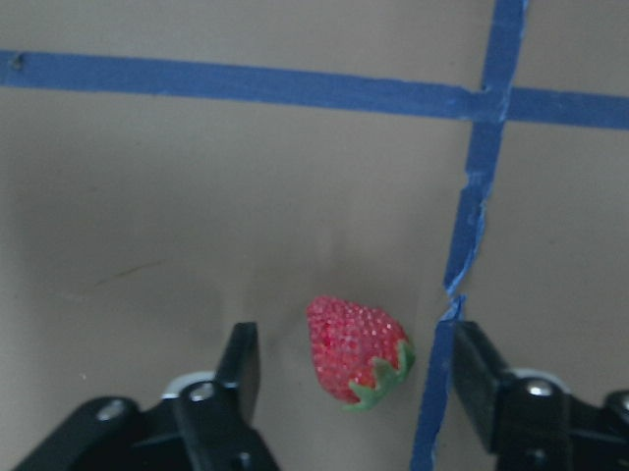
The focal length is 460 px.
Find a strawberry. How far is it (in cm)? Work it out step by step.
Pixel: (364, 355)
Endpoints: (310, 304), (392, 387)
Apparent size = sqrt((392 - 310)**2 + (387 - 304)**2) = 117 px
Actual size ~ 3.7 cm
Depth = focal length * actual size / apparent size = 460 * 3.7 / 117 = 14.5 cm
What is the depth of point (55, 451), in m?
0.088
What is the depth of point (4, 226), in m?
0.144
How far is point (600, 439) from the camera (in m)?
0.097
